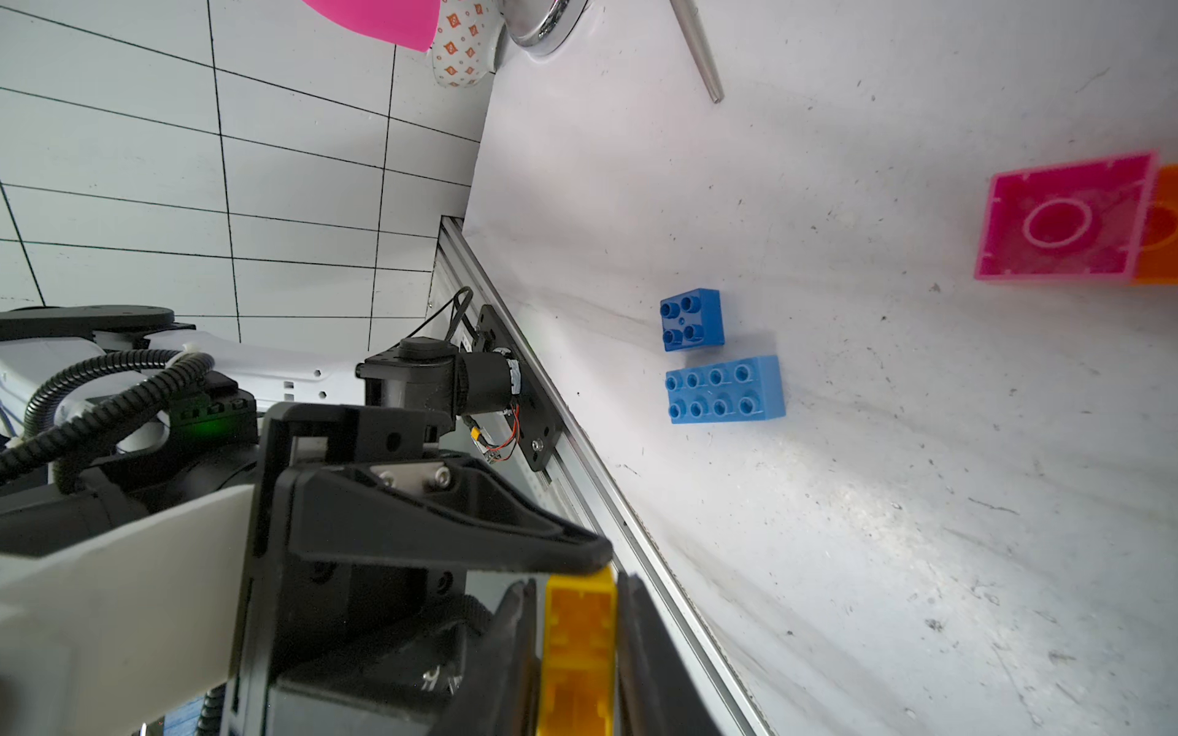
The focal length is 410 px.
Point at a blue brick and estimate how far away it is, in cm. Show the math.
Position in the image: (721, 392)
Edges: (669, 401), (782, 385)
Span in pixels = √((782 - 669)² + (401 - 385)²) = 114 px
Actual span ≈ 6.4 cm
Distance = focal length × actual span / span in pixels = 410 × 6.4 / 114 = 23.0 cm
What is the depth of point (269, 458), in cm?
11.5
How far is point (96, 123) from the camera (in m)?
0.406
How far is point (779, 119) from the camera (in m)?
0.220
